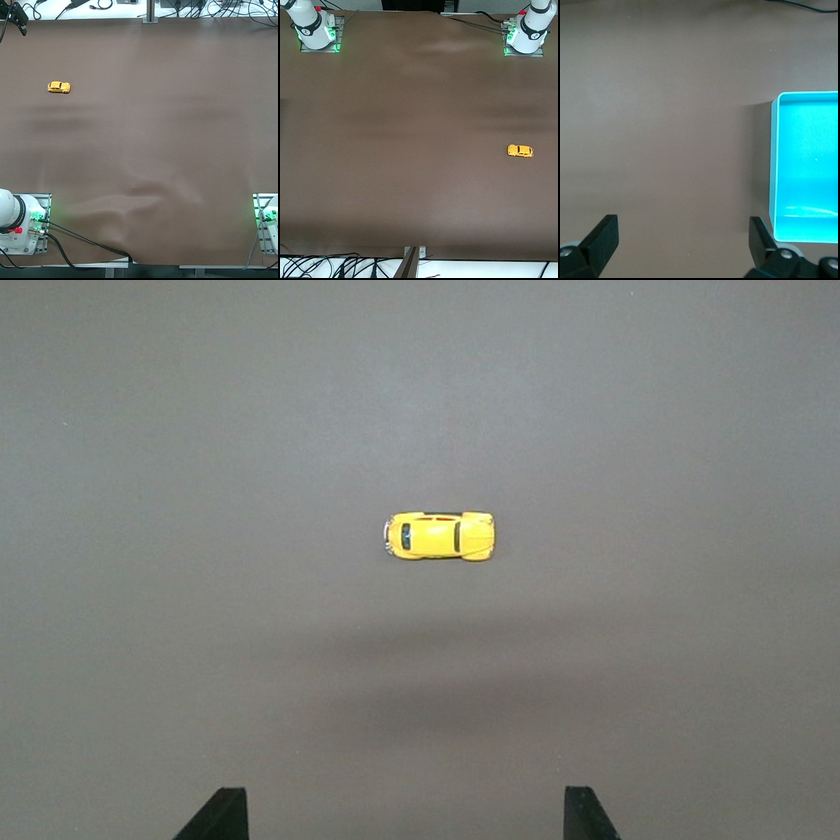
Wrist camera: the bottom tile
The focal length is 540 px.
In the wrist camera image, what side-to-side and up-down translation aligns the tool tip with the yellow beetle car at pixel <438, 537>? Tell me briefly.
Roughly 0.2 inches right and 3.4 inches up.
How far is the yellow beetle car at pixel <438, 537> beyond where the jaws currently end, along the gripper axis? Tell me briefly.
That'd be 14.2 inches.
